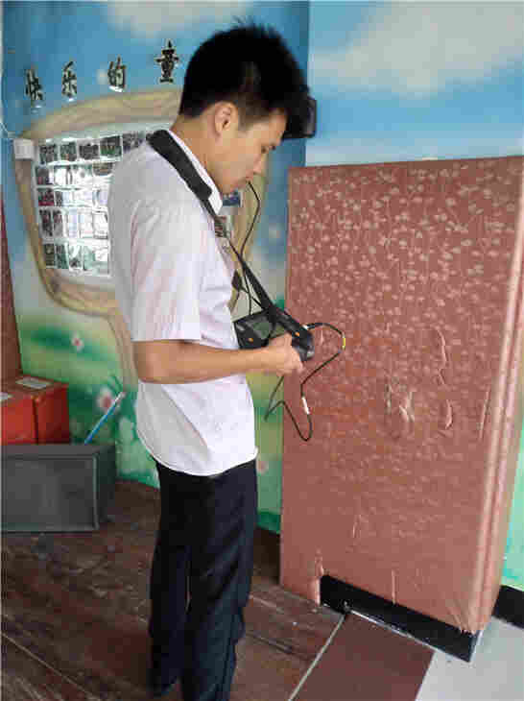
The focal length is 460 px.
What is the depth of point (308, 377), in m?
0.984
